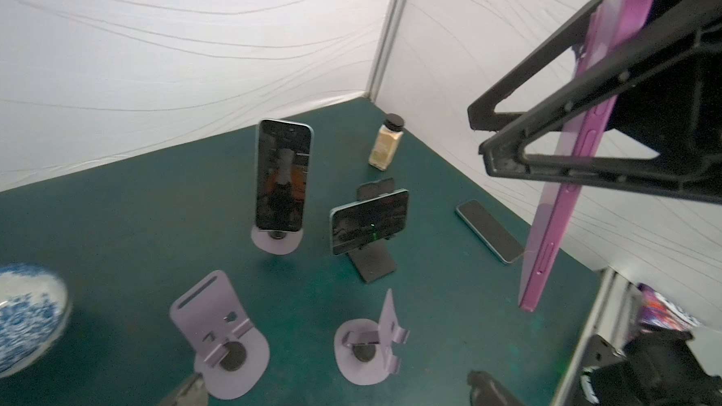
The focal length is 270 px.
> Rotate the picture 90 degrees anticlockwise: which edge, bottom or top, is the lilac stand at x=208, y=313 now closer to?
bottom
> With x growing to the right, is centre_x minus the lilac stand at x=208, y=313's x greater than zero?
yes
